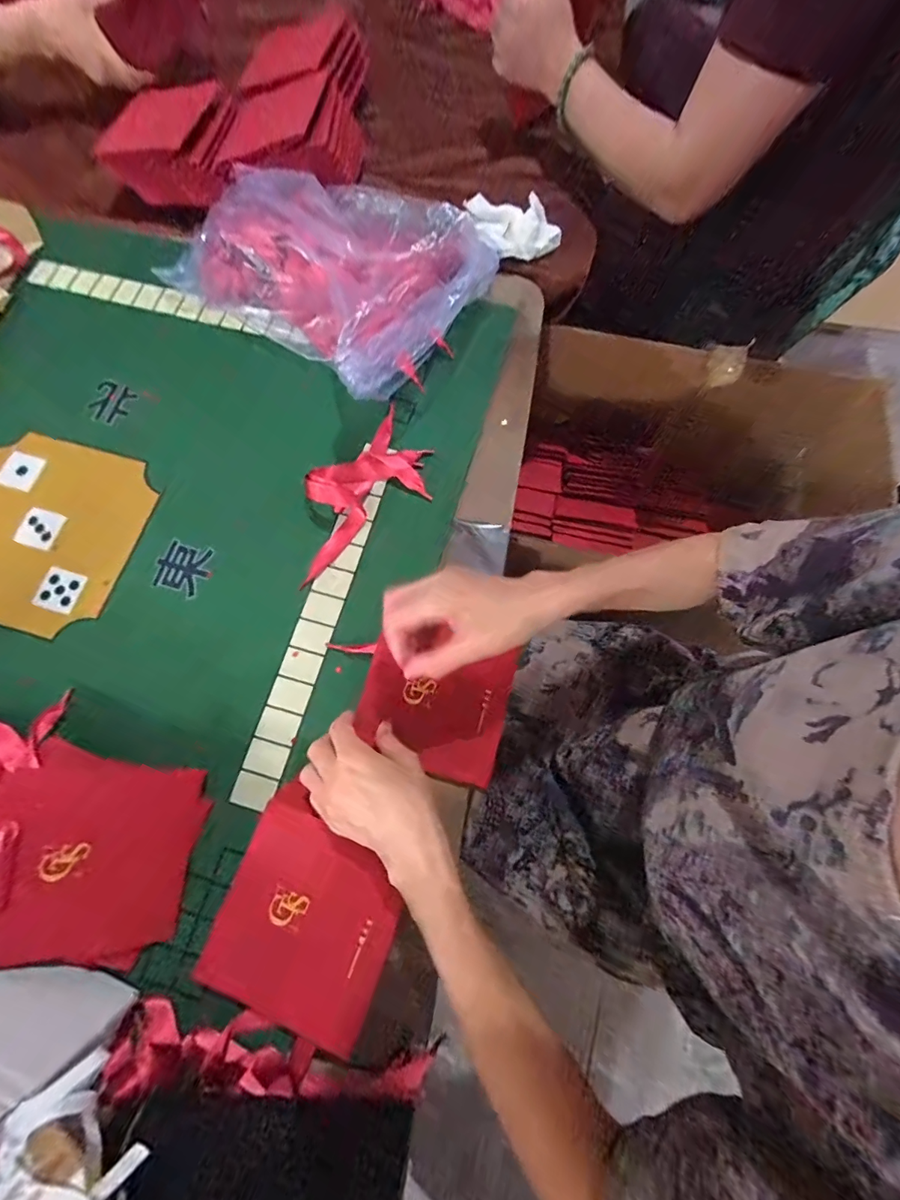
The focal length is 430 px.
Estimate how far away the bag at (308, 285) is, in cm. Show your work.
Endpoints: (223, 192), (448, 328)
Actual size ≈ 31.2 cm
Size in pixels = sqrt((448 - 223)^2 + (328 - 192)^2) = 263 px
Depth = focal length * actual size / size in pixels = 430 * 31.2 / 263 = 51.0 cm
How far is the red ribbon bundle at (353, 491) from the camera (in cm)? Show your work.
Endpoints: (392, 404), (302, 586)
Actual size ≈ 22.2 cm
Size in pixels = sqrt((392 - 302)^2 + (586 - 404)^2) = 203 px
Depth = focal length * actual size / size in pixels = 430 * 22.2 / 203 = 47.0 cm
